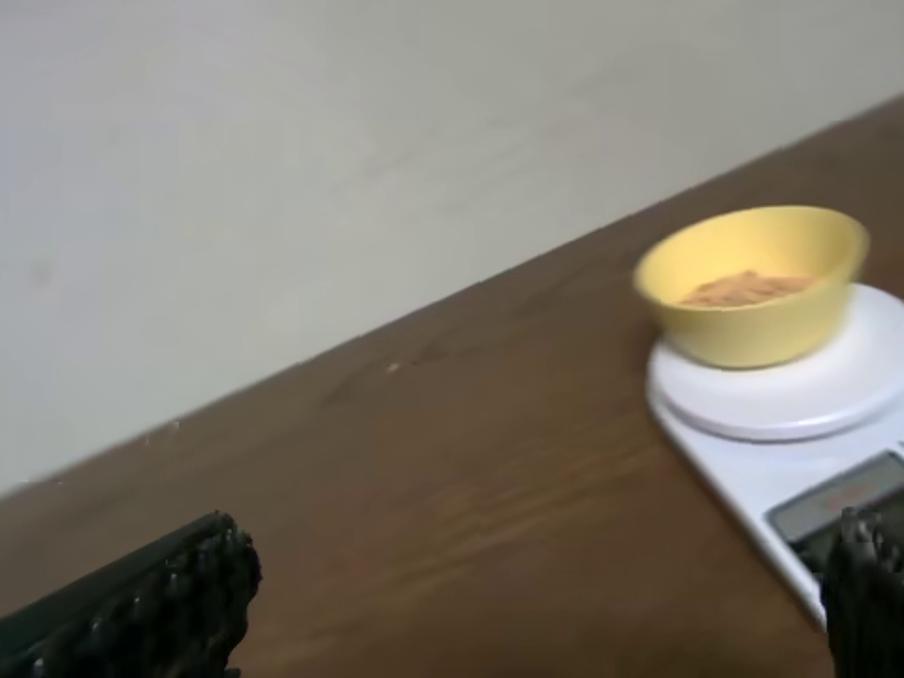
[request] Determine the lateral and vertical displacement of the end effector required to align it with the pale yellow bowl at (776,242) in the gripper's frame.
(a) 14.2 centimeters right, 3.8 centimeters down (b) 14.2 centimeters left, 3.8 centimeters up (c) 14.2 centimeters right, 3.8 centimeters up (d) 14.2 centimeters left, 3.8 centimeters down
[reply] a
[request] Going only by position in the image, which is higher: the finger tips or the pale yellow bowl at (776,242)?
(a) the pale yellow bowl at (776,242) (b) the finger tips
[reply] a
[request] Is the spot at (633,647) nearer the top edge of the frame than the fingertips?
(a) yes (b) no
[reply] b
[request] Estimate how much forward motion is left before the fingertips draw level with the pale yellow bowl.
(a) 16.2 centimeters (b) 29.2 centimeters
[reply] b
